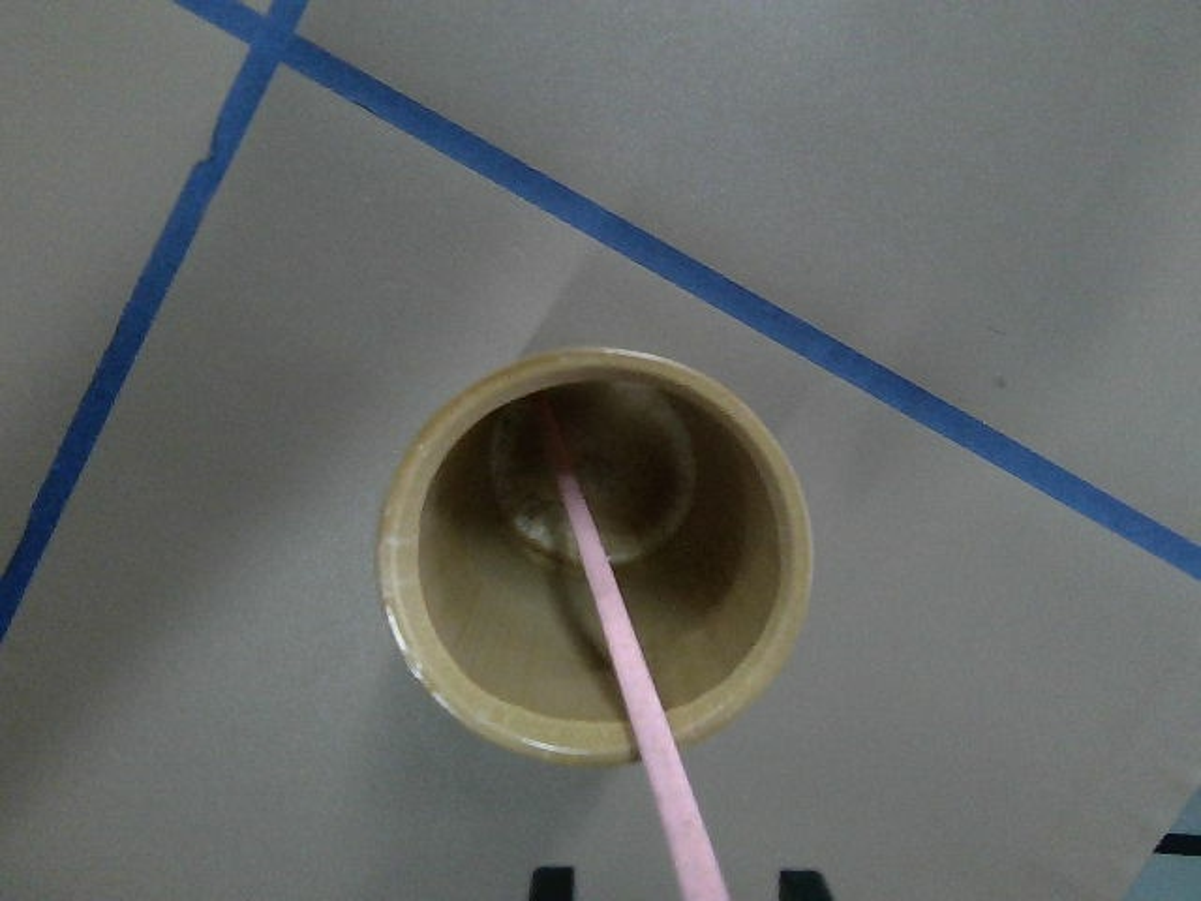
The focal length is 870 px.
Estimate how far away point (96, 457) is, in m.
0.292
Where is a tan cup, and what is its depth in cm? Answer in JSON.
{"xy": [689, 483], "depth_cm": 28.5}
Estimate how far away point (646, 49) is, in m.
0.274
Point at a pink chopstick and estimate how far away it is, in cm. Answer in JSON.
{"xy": [695, 858], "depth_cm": 13.6}
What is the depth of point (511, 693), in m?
0.177
